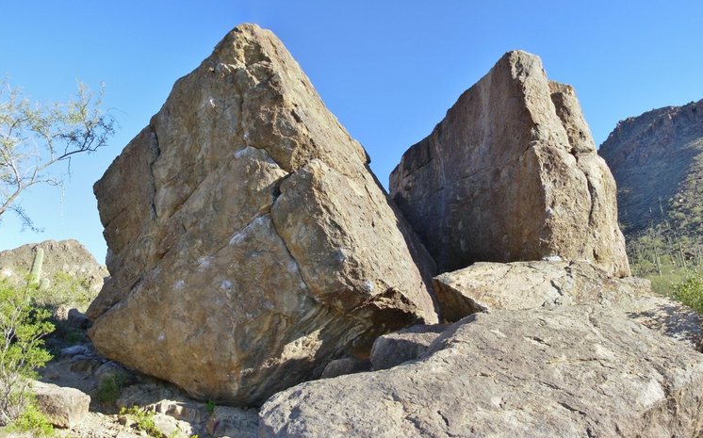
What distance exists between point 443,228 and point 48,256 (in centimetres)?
1659

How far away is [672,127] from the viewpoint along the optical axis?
39.3 metres

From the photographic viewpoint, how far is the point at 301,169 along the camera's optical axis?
24.3 ft

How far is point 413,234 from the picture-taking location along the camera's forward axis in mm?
9671

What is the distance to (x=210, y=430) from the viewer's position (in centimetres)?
693

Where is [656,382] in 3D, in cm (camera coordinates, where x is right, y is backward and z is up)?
(250, -491, -135)

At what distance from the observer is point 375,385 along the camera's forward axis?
189 inches

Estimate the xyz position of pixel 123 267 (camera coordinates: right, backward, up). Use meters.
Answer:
(-3.30, -8.69, -0.70)

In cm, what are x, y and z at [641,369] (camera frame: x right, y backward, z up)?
(245, -506, -128)

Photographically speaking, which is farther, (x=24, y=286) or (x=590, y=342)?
(x=24, y=286)

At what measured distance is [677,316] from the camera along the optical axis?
21.7ft

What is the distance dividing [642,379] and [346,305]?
130 inches

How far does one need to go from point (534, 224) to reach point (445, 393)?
427 centimetres

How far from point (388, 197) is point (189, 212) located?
11.0 ft

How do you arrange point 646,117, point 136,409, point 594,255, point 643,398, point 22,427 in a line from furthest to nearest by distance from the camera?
1. point 646,117
2. point 594,255
3. point 136,409
4. point 22,427
5. point 643,398

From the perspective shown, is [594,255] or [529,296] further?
[594,255]

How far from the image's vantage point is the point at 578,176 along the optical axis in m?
8.54

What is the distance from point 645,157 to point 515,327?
36854 millimetres

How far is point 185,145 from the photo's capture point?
28.6 feet

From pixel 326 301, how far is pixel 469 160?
395 centimetres

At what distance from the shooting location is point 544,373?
493 cm

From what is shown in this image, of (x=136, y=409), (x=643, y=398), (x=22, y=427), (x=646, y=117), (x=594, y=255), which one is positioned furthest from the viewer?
(x=646, y=117)
